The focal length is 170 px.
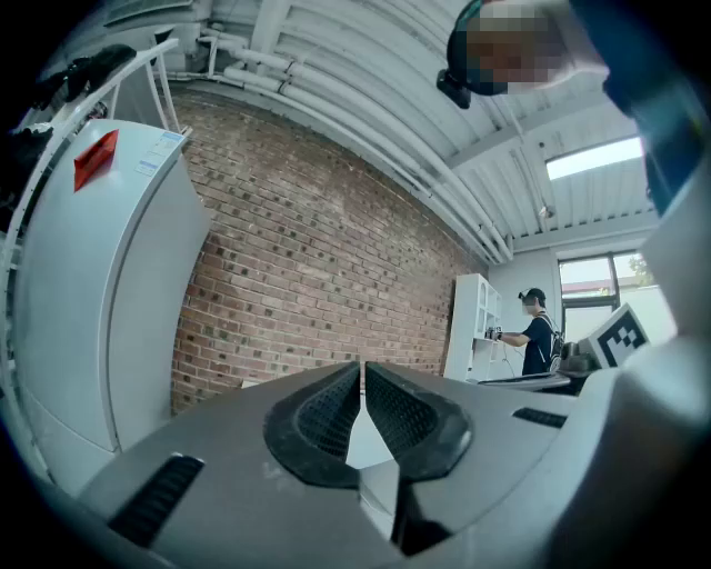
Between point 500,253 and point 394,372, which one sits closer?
point 394,372

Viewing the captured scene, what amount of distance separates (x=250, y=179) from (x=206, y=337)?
90.4cm

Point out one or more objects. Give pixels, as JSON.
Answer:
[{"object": "person", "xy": [541, 333]}]

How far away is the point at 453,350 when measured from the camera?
4.899 ft

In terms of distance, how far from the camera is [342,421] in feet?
0.27

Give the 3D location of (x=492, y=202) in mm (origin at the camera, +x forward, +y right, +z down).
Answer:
(1670, 1696, -1014)

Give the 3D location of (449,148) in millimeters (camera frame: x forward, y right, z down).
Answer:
(1237, 871, -1292)

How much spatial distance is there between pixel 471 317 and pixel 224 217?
6.830 ft

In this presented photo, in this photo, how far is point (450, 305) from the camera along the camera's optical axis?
66.92 inches

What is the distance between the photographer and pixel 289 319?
2.866ft

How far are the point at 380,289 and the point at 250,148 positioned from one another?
1316 millimetres

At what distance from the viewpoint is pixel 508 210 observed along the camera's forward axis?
65.85 inches

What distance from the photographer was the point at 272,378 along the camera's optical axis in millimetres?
790

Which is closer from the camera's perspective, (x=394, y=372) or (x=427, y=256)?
(x=394, y=372)

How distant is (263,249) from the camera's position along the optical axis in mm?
832

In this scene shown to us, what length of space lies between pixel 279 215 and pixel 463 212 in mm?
1736

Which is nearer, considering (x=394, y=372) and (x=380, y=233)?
(x=394, y=372)

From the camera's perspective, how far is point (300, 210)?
0.95 meters
